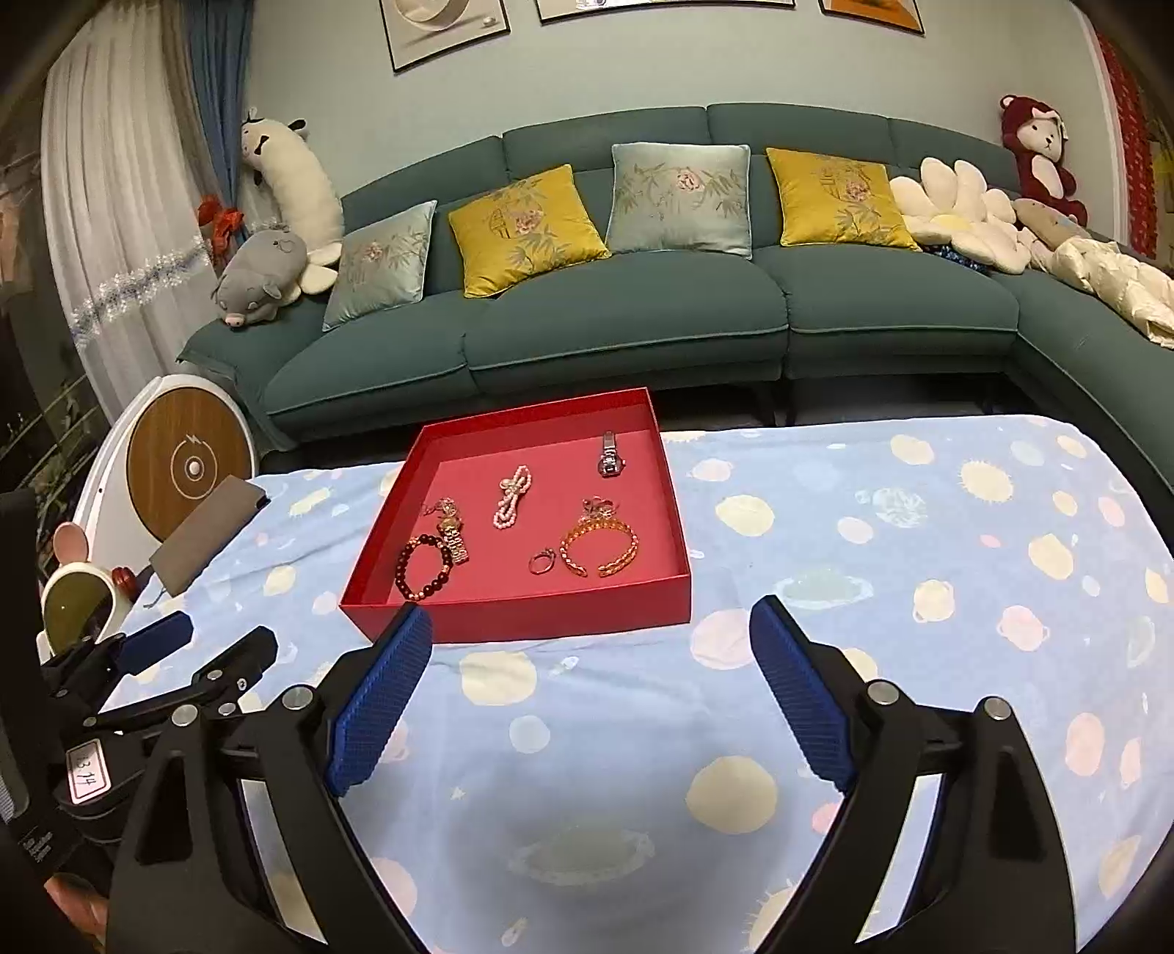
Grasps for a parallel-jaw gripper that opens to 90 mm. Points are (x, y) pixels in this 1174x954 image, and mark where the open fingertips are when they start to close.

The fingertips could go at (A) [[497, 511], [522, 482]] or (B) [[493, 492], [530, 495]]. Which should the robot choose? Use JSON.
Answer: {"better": "B", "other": "too_narrow"}

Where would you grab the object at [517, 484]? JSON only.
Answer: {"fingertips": [[490, 496], [531, 496]]}

